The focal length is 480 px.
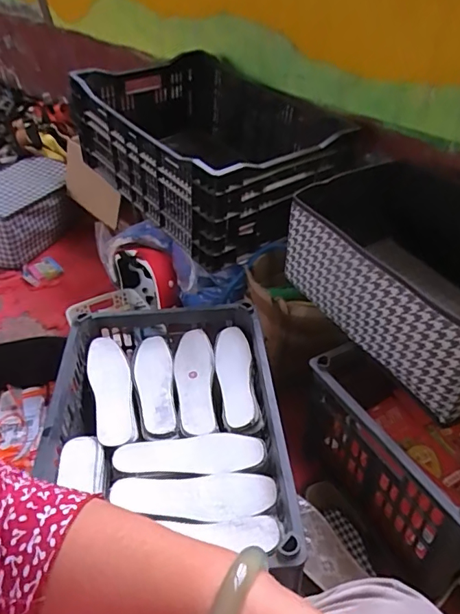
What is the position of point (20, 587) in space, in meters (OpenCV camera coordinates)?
(-0.118, 0.158, 0.268)

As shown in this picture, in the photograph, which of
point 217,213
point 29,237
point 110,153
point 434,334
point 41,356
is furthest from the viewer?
point 29,237

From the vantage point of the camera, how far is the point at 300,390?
99.1 centimetres

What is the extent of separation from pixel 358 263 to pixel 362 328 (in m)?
0.12

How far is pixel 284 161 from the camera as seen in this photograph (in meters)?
0.93

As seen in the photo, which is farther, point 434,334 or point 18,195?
point 18,195

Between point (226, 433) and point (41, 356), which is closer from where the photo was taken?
point (226, 433)

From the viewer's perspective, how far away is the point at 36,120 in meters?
1.91

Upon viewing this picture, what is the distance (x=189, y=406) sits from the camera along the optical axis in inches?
31.97

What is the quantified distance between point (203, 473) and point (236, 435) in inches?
3.18

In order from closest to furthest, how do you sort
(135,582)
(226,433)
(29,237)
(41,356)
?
(135,582)
(226,433)
(41,356)
(29,237)

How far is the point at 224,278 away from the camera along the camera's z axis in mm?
1061

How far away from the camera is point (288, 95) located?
3.903 ft

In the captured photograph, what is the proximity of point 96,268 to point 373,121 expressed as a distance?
99.4cm

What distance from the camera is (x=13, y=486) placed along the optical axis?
0.31 m

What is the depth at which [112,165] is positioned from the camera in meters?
1.25

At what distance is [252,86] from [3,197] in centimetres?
102.4

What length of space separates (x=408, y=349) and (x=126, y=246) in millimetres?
808

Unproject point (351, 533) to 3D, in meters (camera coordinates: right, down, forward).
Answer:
(0.204, 0.383, 0.804)

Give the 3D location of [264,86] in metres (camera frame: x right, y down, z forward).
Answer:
(0.089, -0.564, 1.221)

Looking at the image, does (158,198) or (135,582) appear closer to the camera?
(135,582)

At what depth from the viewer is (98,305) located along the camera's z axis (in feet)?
4.20

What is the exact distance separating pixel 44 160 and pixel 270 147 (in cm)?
100.9
